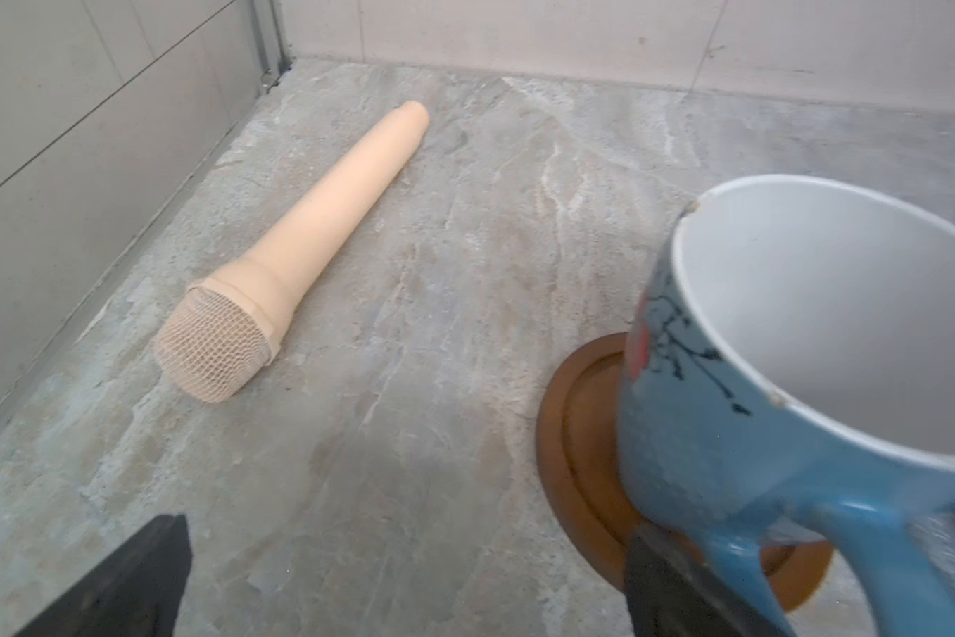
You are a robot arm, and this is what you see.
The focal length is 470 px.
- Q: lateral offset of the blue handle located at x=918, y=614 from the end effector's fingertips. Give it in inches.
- Right 3.5 inches
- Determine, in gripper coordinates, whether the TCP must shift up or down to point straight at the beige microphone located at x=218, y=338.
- Down
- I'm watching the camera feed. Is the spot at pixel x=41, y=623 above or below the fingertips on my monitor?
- Below
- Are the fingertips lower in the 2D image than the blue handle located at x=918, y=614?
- No
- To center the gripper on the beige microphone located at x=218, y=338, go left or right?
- Left
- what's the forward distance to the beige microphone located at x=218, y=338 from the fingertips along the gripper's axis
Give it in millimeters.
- 102 millimeters
